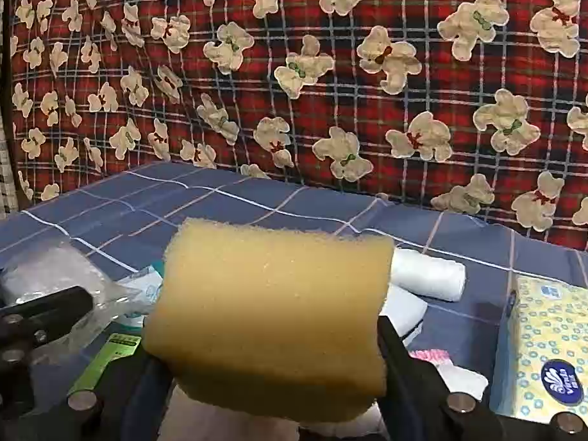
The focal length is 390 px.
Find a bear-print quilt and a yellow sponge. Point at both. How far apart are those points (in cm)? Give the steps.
Bear-print quilt: at (393, 4), depth ≈ 35.7 cm
Yellow sponge: at (271, 325), depth ≈ 9.3 cm
Difference in the image plane ≈ 28.5 cm
Depth difference = 35.7 − 9.3 = 26.4 cm
Total distance = √(difference in the image plane² + depth difference²) = √(28.5² + 26.4²) = 38.8 cm
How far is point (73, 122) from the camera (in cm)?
73.2
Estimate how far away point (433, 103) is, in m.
0.387
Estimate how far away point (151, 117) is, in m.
0.640
